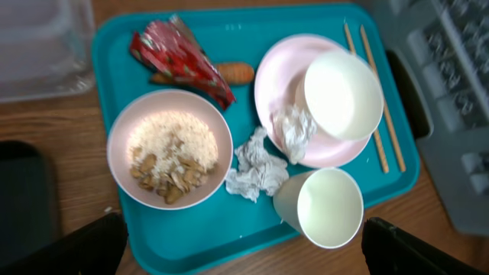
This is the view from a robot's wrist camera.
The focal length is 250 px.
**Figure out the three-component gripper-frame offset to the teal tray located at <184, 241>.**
left 0.07 metres, then down 0.15 metres, then forward 0.13 metres

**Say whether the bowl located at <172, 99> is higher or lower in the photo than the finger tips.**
higher

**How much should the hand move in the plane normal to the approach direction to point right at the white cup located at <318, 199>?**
right 0.09 metres, then down 0.13 metres

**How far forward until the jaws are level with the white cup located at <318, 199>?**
0.17 metres

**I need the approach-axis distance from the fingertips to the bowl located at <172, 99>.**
0.18 metres

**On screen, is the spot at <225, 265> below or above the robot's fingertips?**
below

